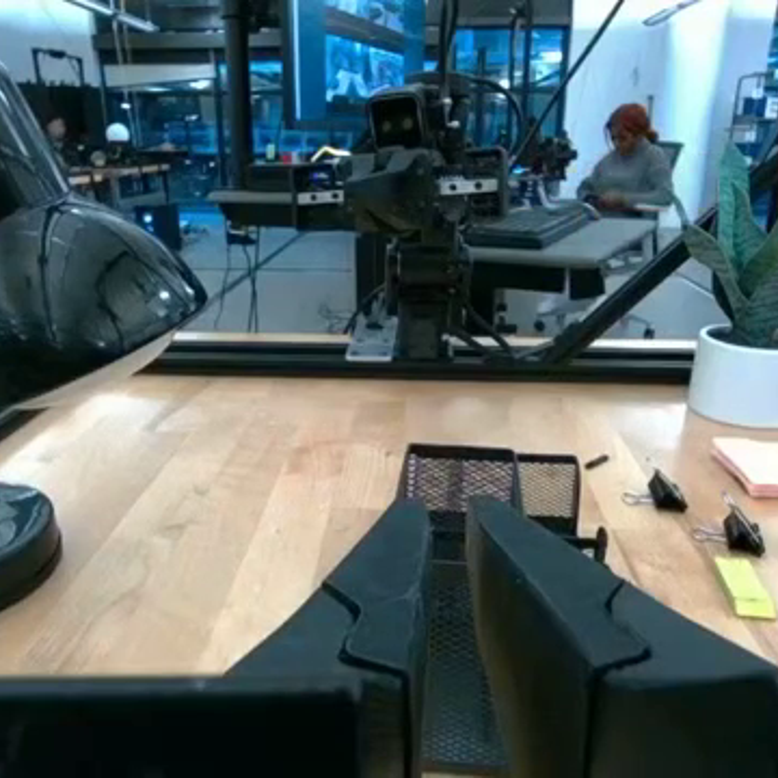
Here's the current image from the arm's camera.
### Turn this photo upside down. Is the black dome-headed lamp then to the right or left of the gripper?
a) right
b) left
a

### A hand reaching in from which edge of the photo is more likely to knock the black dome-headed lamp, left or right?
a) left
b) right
a

